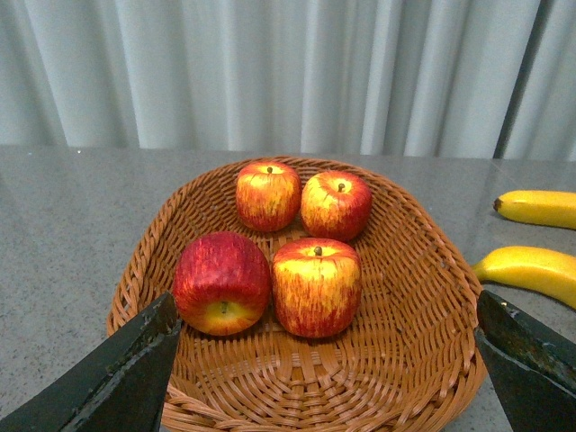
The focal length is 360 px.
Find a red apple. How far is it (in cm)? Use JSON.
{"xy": [268, 186], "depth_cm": 35.6}
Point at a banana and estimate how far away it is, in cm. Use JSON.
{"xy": [541, 207], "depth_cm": 42.9}
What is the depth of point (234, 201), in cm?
41.5
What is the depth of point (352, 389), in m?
0.229
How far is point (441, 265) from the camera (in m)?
0.268
